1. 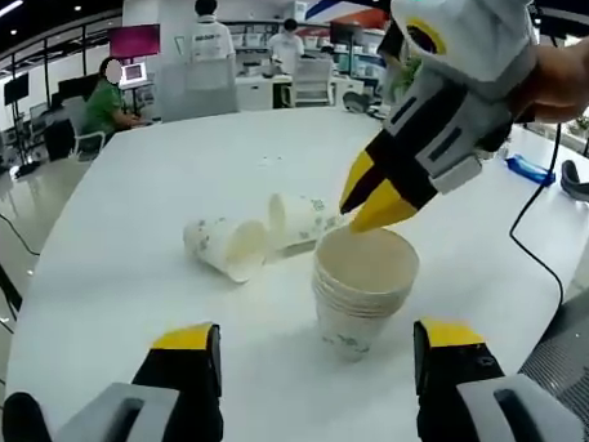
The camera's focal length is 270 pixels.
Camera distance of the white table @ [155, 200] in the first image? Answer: 0.463 m.
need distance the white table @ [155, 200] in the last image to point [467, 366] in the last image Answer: Somewhere around 0.514 m.
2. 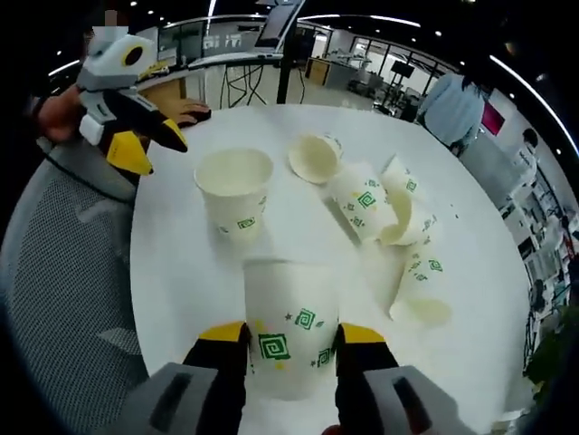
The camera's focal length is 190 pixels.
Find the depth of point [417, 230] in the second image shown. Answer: 0.192 m or so.
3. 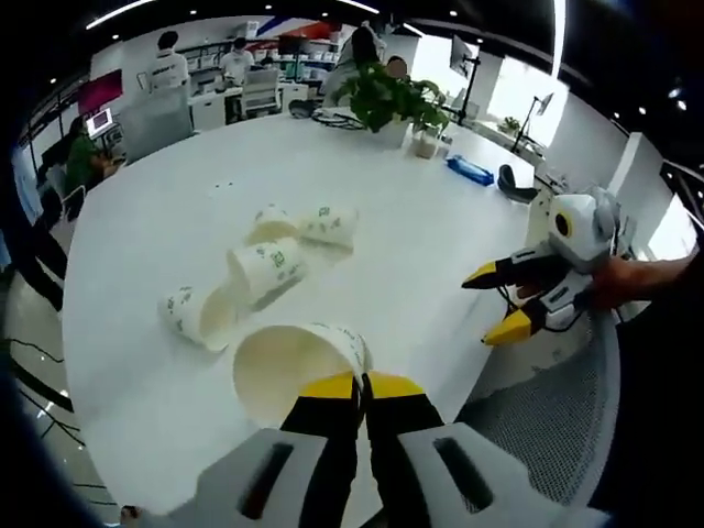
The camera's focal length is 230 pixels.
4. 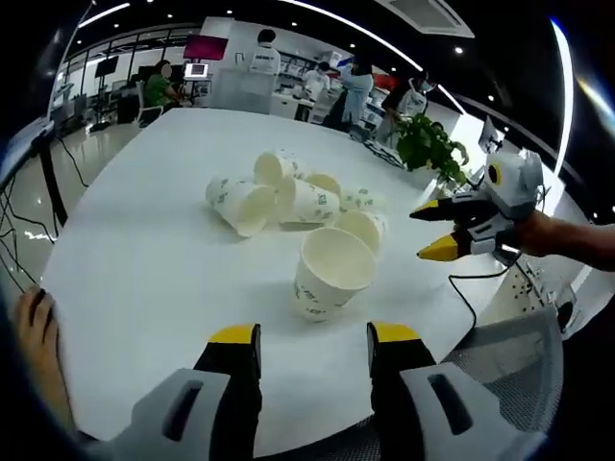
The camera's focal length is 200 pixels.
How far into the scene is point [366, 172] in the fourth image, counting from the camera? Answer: Approximately 0.672 m.
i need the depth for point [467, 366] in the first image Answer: Looks like 0.062 m.
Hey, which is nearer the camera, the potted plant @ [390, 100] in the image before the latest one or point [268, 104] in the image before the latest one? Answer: The potted plant @ [390, 100] in the image before the latest one is in front.
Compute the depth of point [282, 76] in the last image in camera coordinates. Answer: I'd say 3.613 m.
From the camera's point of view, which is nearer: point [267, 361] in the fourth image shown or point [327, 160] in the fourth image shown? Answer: The nearer one is point [267, 361] in the fourth image shown.
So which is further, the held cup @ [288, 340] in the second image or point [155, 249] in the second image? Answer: Point [155, 249] in the second image, by depth.
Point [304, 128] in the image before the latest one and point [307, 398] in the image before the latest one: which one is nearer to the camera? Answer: Point [307, 398] in the image before the latest one, by the look of it.
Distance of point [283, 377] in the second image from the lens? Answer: Depth: 0.078 m.
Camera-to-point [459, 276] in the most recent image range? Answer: Maybe 0.368 m.
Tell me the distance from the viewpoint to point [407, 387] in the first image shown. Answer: It's roughly 0.193 m from the lens.
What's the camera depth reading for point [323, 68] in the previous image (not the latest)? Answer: Roughly 3.936 m from the viewpoint.
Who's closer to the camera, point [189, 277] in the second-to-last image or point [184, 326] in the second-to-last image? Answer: Should be point [184, 326] in the second-to-last image.
